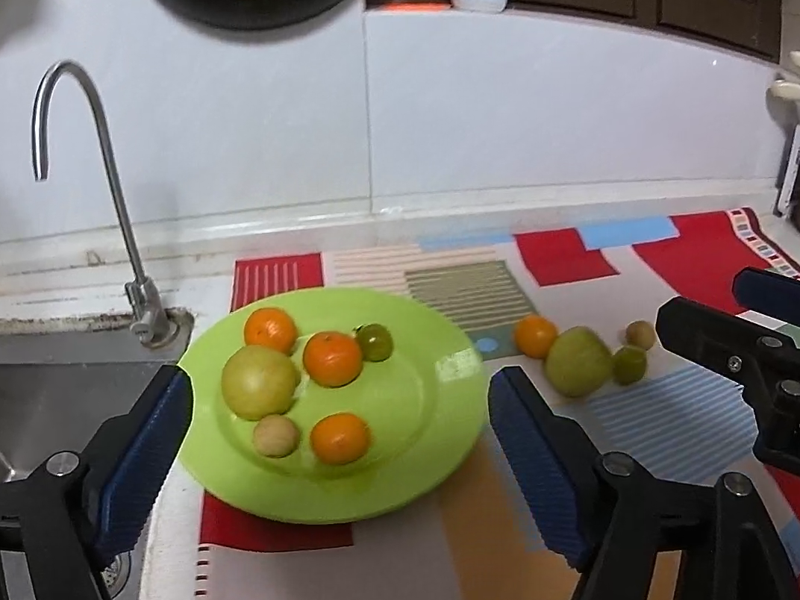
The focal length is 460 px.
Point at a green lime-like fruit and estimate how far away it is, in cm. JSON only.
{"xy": [579, 357], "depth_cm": 27.5}
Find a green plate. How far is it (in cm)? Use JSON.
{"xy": [422, 401], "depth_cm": 29.8}
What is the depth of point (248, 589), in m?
0.184
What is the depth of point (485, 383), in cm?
29.0
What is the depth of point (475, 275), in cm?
43.5
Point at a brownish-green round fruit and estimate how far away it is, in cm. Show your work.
Pixel: (260, 381)
Endpoints: (222, 371), (293, 396)
Size in the image = √((293 - 222)² + (396 - 371)²) = 75 px
Actual size ≈ 4.8 cm
Distance = focal length · actual size / size in the image = 460 · 4.8 / 75 = 29.4 cm
